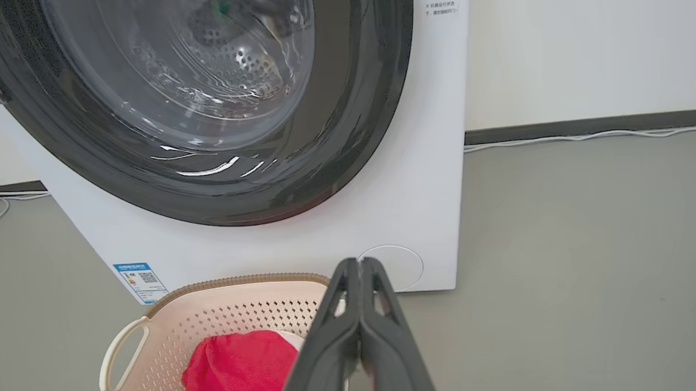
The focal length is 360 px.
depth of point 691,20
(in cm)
It's 93.2 centimeters away.
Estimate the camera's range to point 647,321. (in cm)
55.1 centimeters from the camera.
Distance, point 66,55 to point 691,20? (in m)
1.345 meters
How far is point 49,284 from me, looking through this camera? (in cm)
Depth: 87.3 centimeters.
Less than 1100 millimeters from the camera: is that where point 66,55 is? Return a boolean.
True
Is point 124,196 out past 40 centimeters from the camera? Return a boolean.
True
